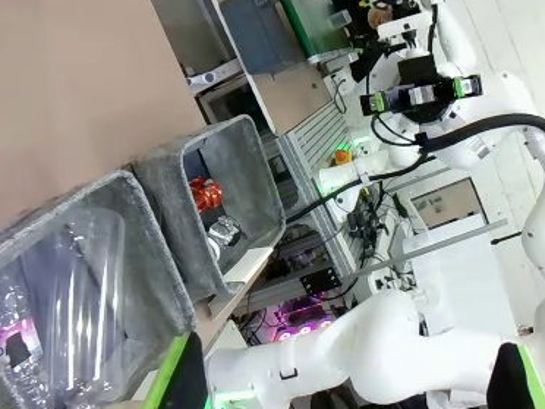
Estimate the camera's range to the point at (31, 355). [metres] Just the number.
0.493
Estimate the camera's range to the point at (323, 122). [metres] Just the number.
2.379
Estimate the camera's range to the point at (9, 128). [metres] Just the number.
0.573
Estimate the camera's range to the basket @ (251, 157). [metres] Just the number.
0.945
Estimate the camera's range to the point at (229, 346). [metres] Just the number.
1.051
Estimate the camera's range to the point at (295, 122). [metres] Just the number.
2.050
